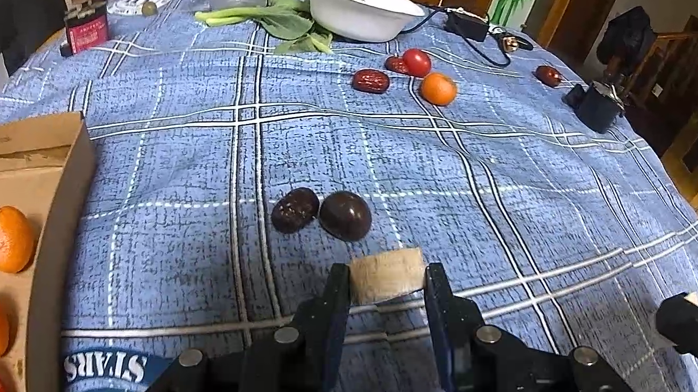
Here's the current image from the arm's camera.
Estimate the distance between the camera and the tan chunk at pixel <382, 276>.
~10.9 cm
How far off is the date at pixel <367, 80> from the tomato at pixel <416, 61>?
~7.1 cm
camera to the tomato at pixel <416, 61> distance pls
~30.6 cm
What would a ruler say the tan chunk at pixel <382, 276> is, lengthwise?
~2.8 cm
